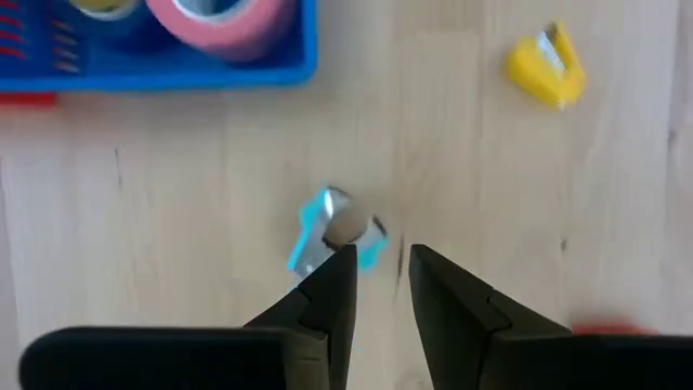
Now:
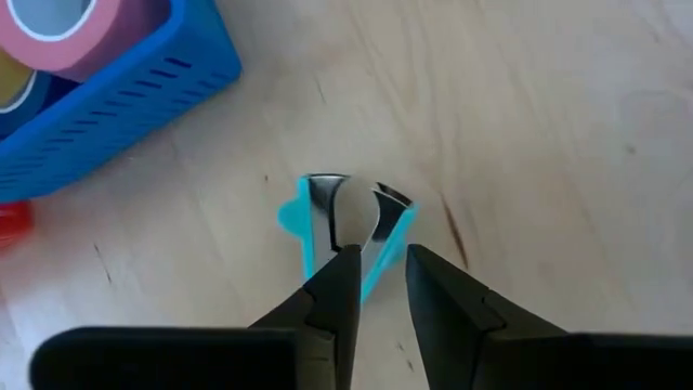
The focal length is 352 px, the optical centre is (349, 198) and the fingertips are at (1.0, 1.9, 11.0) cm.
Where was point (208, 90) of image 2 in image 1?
[280, 88]
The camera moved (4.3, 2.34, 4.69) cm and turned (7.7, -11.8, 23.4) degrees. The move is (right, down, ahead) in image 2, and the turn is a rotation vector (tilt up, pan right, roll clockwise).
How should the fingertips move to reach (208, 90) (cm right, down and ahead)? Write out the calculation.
In image 1: (280, 88)
Lens distortion: small
Without the rotation = (280, 88) rotated by (-7.7, 11.8, -23.4) degrees = (326, 159)
Parallax in x = 326 - 208 = 118 px
Pixels from centre = 326 - 349 = -23 px
Depth = (focal length * move right - pixels from centre * move ahead) / parallax = (352 * 4.3 - (-23) * 4.69) / 118 = (1513.6 - (-107.87)) / 118 = 1621.47 / 118 = 13.7 cm
Right of the camera = (x - centre x) * depth / focal length = (208 - 349) * 13.7 / 352 = -5.5 cm
Down from the camera = (y - centre y) * depth / focal length = (90 - 198) * 13.7 / 352 = -4.2 cm
Offset = (right, down, depth) - fingertips = (-5.5, -4.2, 13.7) - (1.0, 1.9, 11.0) = (-6.5, -6.1, 2.7) cm
Would the fingertips close on that exact spot? no
